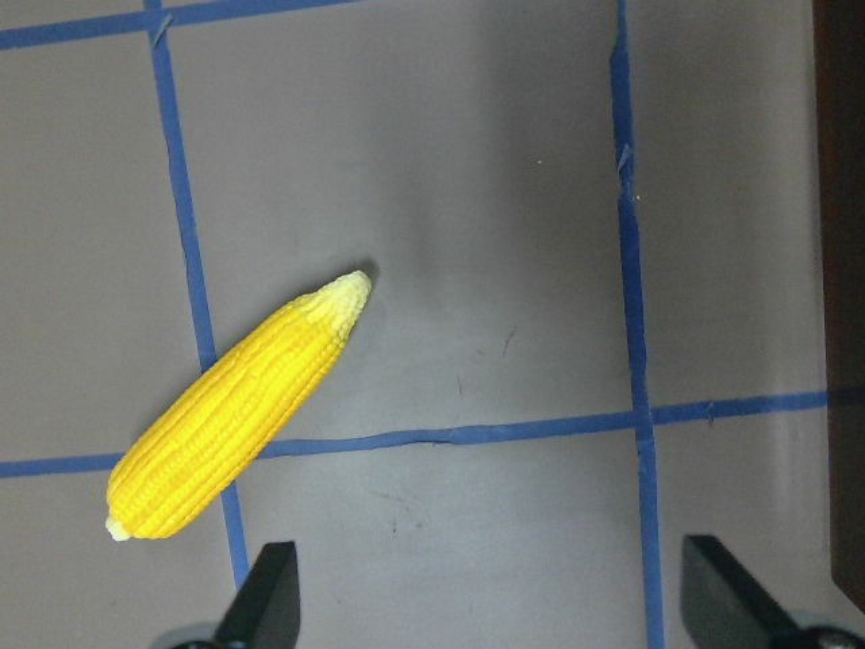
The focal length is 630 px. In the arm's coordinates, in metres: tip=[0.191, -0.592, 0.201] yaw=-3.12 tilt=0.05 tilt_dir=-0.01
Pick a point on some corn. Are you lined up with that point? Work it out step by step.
Corn: pixel (233, 411)
Going straight down, the gripper lands at: (477, 388)
Error right in the image ≈ -0.124 m
Error up in the image ≈ 0.000 m
Image right, in the arm's axes = (cos(yaw), sin(yaw)) = (cos(-3.12), sin(-3.12)) = (-1.000, -0.022)
Image up, in the arm's axes = (-sin(yaw), cos(yaw)) = (0.022, -1.000)
Move = error right × image right + error up × image up = -0.124 × (-1.000, -0.022) + 0.000 × (0.022, -1.000) = (0.124, 0.003) m
New position = tip + move = (0.191, -0.592) + (0.124, 0.003) = (0.315, -0.589) m
Length of the move = √(0.124² + 0.003²) = 0.124 m
Lined up (within 0.02 m)? 0.124 ≥ 0.02, so no
